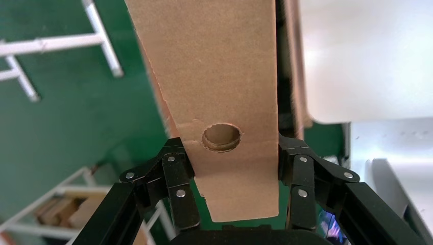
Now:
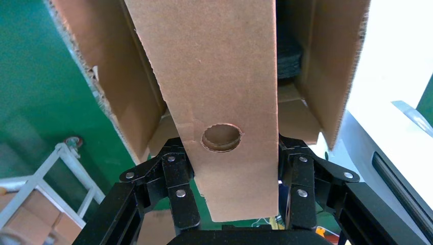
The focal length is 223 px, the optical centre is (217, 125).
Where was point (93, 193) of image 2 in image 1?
[159, 212]
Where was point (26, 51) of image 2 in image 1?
[134, 100]
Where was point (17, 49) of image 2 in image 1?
[129, 99]
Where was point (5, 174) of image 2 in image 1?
[105, 187]
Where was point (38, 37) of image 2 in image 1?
[142, 91]
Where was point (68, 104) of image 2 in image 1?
[153, 138]
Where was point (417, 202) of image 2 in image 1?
out of view
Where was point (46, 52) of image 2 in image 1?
[145, 101]
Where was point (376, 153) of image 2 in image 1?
[408, 204]
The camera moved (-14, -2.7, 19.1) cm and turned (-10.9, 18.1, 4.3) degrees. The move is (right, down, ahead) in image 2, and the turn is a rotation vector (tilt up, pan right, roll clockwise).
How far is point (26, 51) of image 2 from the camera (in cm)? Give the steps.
Match in image 1: (134, 100)
Lens distortion: small
Corrected for the turn = (134, 100) rotated by (10.9, -18.1, -4.3) degrees = (29, 56)
Shift in y = 56 - 51 = 5 px, too small to triangulate
Depth ≈ 104.8 cm
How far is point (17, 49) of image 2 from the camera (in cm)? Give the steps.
Match in image 1: (129, 99)
Lens distortion: small
Corrected for the turn = (129, 99) rotated by (10.9, -18.1, -4.3) degrees = (21, 55)
Shift in y = 55 - 49 = 6 px, too small to triangulate
Depth ≈ 104.0 cm
